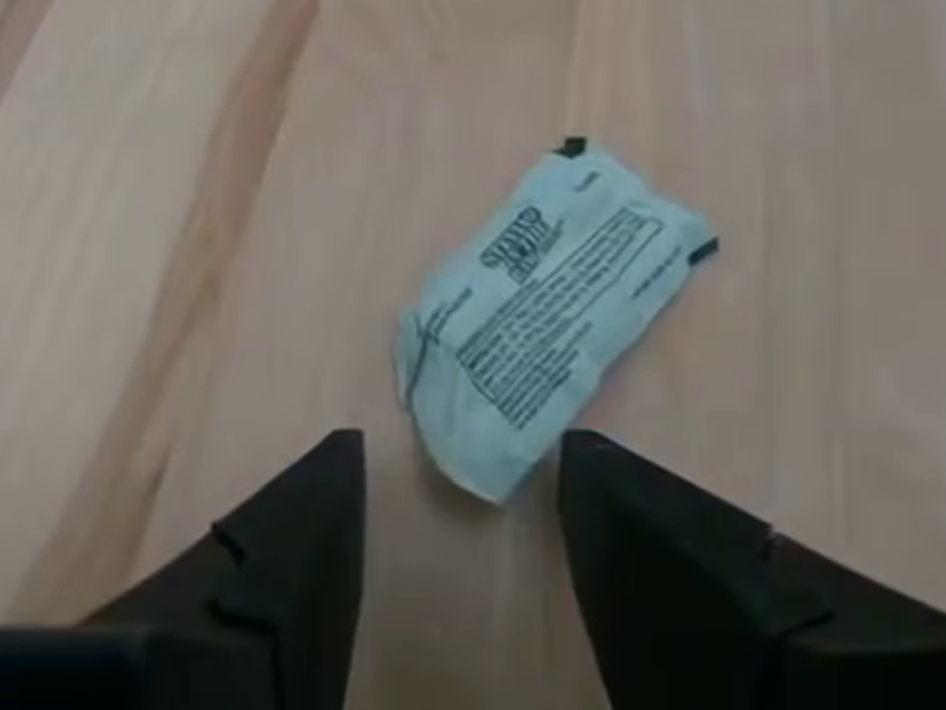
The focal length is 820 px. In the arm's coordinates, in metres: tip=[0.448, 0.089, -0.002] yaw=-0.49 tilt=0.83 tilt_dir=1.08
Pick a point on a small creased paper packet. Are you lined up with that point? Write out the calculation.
Small creased paper packet: pixel (545, 294)
Going straight down, the gripper lands at: (459, 463)
Error right in the picture ~ 0.013 m
Error up in the picture ~ 0.024 m
Picture right, in the arm's axes = (cos(yaw), sin(yaw)) = (cos(-0.49), sin(-0.49)) = (0.882, -0.471)
Picture up, in the arm's axes = (-sin(yaw), cos(yaw)) = (0.471, 0.882)
Move = error right * picture right + error up * picture up = 0.013 * (0.882, -0.471) + 0.024 * (0.471, 0.882) = (0.023, 0.015) m
Goal = tip + move = (0.448, 0.089) + (0.023, 0.015) = (0.471, 0.104) m
Distance to move = sqrt(0.023**2 + 0.015**2) = 0.027 m
Lined up (within 0.02 m)? 0.027 >= 0.02, so no
